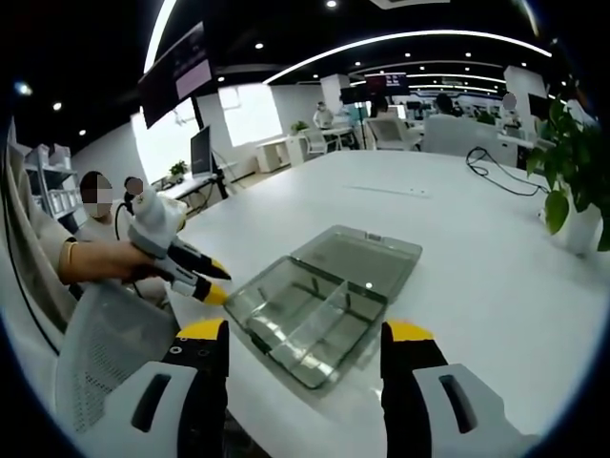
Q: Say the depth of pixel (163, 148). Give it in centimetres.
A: 339.4
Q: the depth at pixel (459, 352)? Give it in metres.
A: 0.136
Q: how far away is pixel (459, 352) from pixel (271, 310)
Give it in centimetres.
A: 24.3
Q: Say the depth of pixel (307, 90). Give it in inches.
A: 202.9
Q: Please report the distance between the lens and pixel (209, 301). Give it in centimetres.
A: 24.8
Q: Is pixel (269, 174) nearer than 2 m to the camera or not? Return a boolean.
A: false
